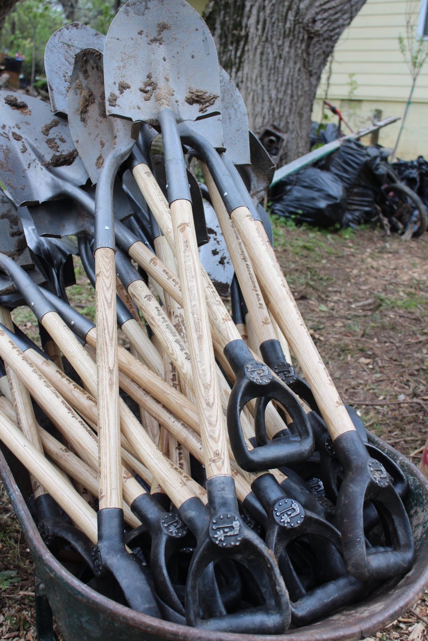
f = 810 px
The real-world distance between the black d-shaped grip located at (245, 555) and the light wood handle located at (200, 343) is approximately thirty-two centimetres.
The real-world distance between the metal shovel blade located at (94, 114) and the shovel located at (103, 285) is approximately forty-five centimetres.
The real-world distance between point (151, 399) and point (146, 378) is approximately four centimetres.
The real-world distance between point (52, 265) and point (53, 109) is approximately thirty-two centimetres.
